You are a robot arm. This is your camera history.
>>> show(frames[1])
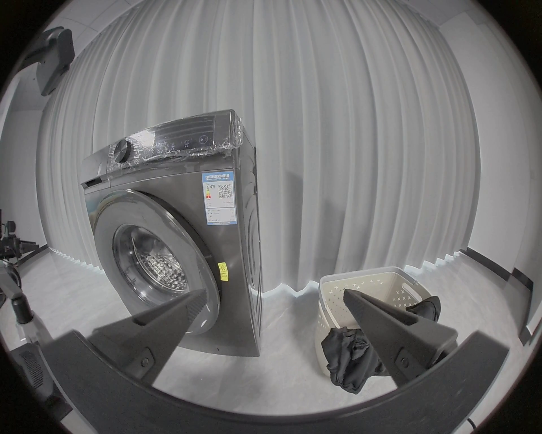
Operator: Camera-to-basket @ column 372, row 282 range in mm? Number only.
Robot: 510
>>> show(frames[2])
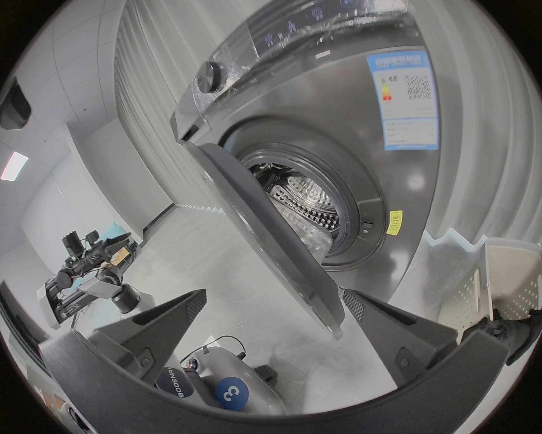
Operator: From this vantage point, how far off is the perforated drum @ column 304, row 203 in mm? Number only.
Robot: 624
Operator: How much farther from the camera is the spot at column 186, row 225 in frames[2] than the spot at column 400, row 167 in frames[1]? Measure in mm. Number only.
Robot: 1349
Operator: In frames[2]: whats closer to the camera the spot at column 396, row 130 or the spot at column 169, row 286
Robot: spot at column 396, row 130
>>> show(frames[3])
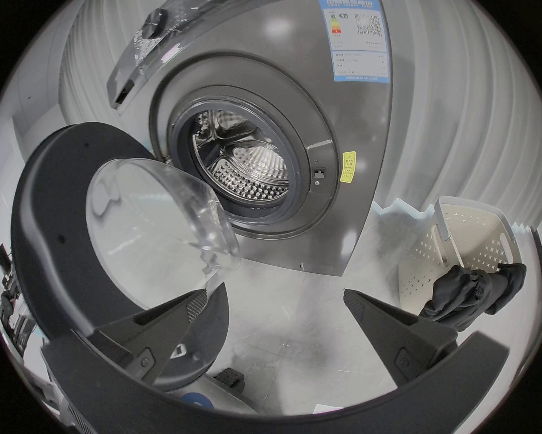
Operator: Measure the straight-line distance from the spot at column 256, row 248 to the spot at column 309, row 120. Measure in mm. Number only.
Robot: 469
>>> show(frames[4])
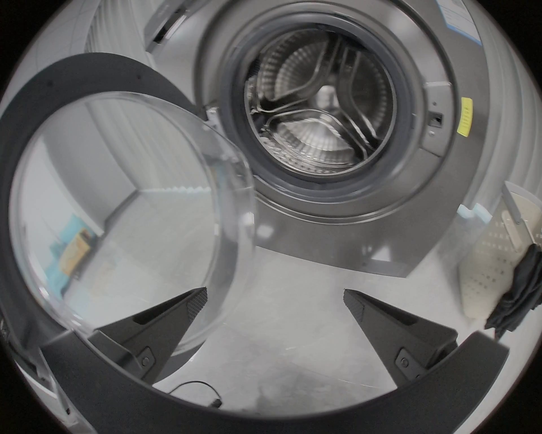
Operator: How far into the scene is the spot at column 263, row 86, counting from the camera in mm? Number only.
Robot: 379
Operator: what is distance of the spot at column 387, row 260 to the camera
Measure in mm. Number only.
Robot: 329
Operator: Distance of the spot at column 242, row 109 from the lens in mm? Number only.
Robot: 254
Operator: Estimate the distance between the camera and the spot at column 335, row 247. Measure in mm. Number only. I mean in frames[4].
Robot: 388
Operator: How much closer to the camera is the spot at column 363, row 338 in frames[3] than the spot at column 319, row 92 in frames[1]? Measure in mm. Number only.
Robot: 235
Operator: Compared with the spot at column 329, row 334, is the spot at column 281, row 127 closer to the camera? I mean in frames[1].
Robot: No
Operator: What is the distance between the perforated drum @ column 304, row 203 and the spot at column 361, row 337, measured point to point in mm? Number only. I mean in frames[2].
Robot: 589
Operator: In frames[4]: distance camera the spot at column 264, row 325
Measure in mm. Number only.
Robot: 423
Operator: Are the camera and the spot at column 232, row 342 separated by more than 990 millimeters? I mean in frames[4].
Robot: No
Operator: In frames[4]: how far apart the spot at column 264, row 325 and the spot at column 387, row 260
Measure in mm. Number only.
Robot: 426
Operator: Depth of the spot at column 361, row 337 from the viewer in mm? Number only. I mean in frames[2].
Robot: 400
